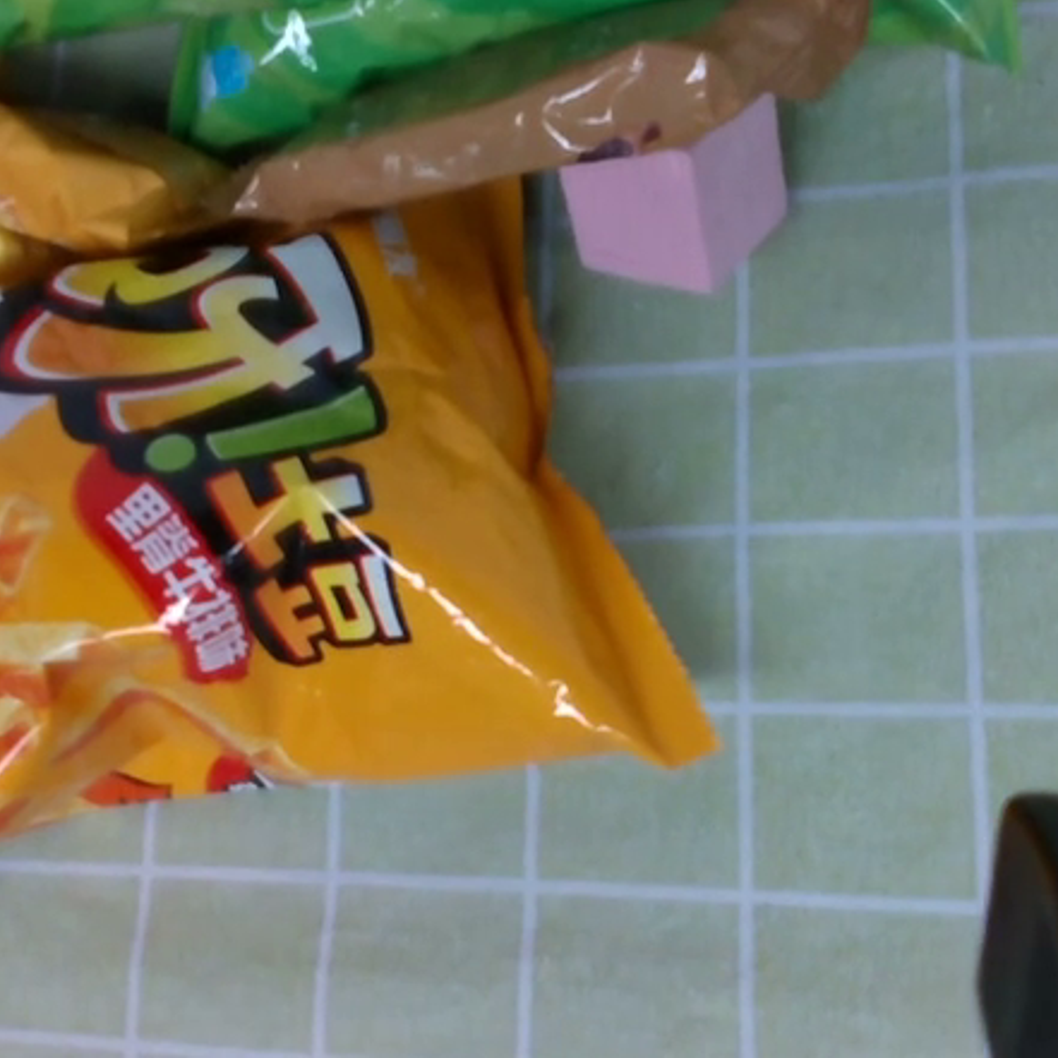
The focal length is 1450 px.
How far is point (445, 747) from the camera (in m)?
0.297
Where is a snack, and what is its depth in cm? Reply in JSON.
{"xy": [190, 519], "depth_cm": 27.5}
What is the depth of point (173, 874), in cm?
34.8
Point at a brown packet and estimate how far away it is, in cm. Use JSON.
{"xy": [636, 80], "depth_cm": 27.5}
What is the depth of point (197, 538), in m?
0.275
